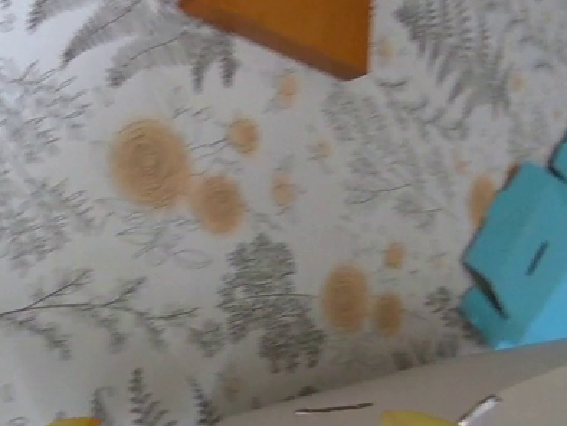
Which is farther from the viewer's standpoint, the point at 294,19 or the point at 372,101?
the point at 372,101

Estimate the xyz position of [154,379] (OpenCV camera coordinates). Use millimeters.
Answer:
(-58, 75, 247)

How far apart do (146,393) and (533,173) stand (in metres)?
0.375

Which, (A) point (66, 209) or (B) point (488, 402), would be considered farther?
(A) point (66, 209)

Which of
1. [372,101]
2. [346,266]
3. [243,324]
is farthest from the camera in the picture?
[372,101]

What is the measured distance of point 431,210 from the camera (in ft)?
1.319

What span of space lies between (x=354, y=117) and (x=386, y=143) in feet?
0.109

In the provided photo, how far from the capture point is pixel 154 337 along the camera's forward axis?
0.248 m

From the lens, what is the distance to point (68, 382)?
0.719ft

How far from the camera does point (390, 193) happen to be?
37.2cm

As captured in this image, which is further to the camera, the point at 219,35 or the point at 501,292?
the point at 501,292

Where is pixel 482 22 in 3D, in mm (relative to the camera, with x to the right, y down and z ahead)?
(156, -150, 465)

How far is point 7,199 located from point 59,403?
0.085 meters

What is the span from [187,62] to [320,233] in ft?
0.398

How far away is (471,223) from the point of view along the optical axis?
43.7 cm

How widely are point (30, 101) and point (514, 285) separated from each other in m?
0.369

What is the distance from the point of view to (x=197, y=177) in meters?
0.270

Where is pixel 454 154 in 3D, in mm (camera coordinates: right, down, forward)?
(124, -42, 426)

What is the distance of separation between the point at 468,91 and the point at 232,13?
0.240 metres

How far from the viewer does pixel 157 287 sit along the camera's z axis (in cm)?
25.1

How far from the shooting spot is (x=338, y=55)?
0.317 m

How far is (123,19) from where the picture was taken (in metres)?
0.247

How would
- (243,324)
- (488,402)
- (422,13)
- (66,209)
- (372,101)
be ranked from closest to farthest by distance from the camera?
(488,402) < (66,209) < (243,324) < (372,101) < (422,13)
